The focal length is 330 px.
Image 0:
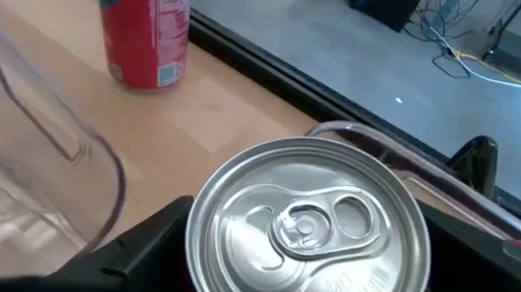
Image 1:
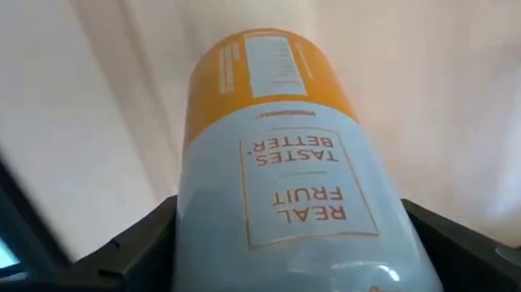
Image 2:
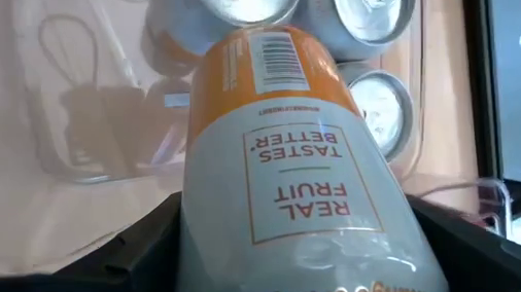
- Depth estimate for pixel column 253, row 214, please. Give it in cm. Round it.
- Approximately 7 cm.
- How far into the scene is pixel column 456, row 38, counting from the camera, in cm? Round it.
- Around 38 cm.
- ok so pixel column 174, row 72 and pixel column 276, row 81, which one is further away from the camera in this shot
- Pixel column 174, row 72, it's more distant.
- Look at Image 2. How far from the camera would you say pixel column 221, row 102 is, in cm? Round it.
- It's 10 cm away.
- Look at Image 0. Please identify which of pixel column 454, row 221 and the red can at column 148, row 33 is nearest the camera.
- Going with pixel column 454, row 221.
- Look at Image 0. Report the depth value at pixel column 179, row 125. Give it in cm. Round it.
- Its depth is about 28 cm.
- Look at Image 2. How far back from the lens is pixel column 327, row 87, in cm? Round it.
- Looks like 10 cm.
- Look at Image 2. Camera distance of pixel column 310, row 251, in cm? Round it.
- I'd say 6 cm.
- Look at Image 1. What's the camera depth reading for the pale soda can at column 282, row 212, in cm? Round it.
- That's 7 cm.
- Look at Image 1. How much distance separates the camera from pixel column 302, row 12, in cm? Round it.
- I'd estimate 18 cm.
